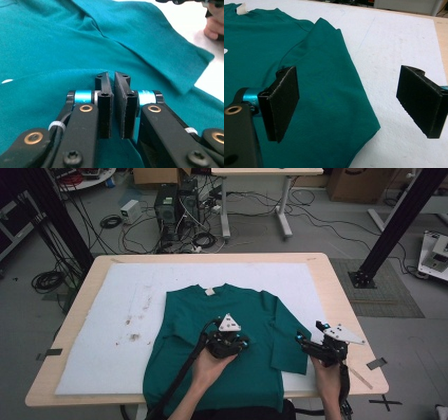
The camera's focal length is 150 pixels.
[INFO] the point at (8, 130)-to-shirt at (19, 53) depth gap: 4.6 centimeters.
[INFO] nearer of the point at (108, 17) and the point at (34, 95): The point at (34, 95).
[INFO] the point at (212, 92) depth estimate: 19.6 centimeters.
